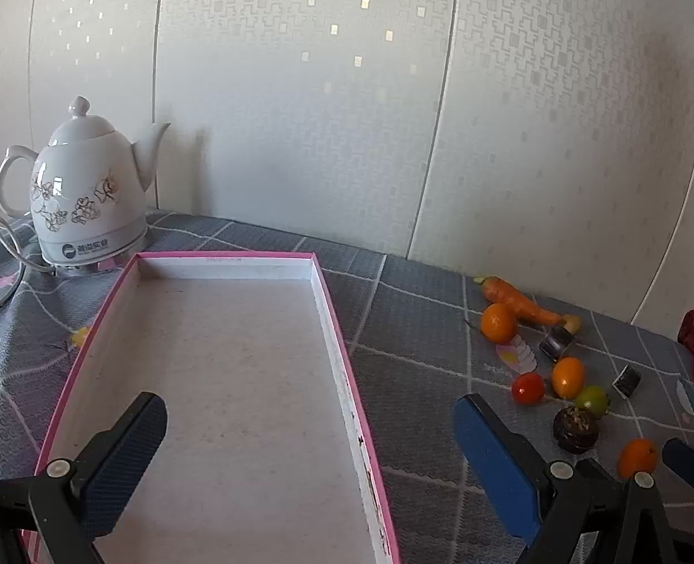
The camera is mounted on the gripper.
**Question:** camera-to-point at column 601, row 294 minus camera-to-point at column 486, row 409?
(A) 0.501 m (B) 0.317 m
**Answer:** B

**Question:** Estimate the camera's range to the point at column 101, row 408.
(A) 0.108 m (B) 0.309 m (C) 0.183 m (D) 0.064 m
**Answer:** C

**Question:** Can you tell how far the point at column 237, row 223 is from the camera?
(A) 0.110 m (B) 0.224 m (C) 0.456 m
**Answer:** C

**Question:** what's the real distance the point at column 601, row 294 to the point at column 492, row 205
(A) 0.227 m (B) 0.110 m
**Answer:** A

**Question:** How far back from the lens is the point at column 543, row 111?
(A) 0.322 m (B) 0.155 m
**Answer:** A

